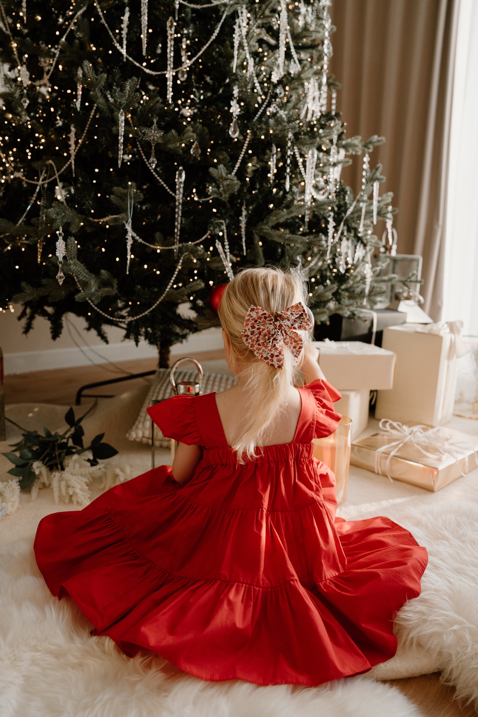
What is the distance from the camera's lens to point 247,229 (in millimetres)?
1832

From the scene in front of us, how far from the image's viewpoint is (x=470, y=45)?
9.52 ft

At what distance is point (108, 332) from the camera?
3.43 meters

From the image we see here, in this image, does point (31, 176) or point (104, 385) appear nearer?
point (31, 176)

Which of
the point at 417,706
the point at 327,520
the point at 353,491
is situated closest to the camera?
the point at 417,706

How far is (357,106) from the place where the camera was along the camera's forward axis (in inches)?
137

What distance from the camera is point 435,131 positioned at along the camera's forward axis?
3104 millimetres

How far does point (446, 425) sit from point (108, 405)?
148 cm

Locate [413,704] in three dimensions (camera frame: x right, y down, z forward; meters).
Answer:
(0.30, 0.59, 0.87)

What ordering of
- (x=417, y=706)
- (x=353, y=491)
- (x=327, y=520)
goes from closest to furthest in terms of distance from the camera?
(x=417, y=706) → (x=327, y=520) → (x=353, y=491)

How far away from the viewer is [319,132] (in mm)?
1913

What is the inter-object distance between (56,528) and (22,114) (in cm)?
133

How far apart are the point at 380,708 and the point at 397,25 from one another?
364cm

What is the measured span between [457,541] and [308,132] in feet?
4.87

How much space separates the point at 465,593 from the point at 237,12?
1.93m

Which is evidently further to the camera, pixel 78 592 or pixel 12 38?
pixel 12 38

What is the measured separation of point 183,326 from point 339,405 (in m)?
0.65

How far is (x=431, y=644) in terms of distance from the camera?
0.96m

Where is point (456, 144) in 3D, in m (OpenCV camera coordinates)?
(1.31, -1.29, 3.06)

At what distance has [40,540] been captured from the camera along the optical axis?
117 centimetres

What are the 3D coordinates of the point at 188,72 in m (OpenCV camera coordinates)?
(-0.18, -1.02, 1.82)

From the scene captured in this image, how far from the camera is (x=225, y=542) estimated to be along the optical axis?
1.02 metres

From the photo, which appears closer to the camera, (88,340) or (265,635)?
(265,635)
